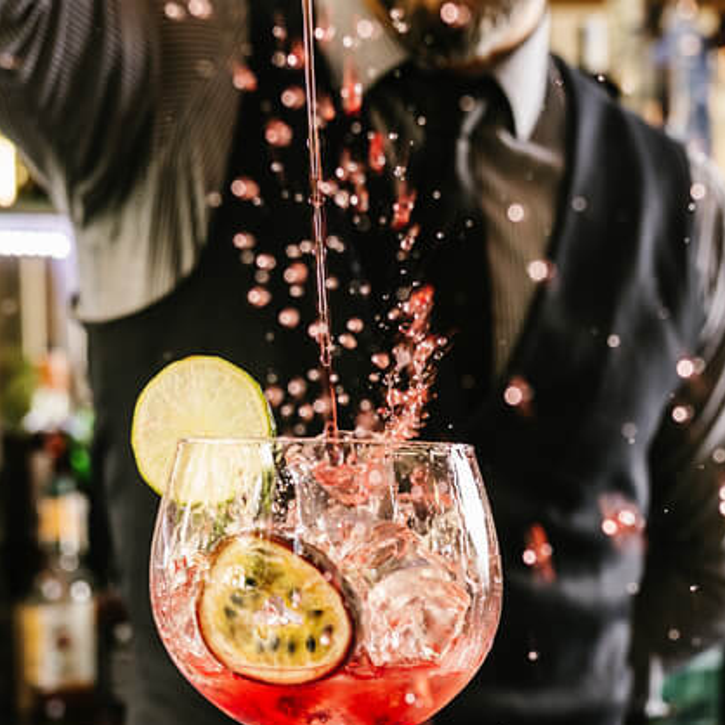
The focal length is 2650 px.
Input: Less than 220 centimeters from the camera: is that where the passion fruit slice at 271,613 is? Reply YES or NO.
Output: YES
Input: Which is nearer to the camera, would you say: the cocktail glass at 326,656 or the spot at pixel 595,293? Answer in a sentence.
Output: Between the cocktail glass at 326,656 and the spot at pixel 595,293, the one closer to the camera is the cocktail glass at 326,656.
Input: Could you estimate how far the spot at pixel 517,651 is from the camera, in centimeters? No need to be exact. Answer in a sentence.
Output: Seen from the camera, the spot at pixel 517,651 lies at a depth of 143 centimeters.
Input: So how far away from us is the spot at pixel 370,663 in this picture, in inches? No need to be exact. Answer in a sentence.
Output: The distance from the camera to the spot at pixel 370,663 is 38 inches.
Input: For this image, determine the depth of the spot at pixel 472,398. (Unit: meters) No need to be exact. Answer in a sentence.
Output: The camera is separated from the spot at pixel 472,398 by 1.41 meters.
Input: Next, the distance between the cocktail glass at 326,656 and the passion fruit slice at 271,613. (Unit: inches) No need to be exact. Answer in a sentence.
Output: The distance from the cocktail glass at 326,656 to the passion fruit slice at 271,613 is 1 inch.
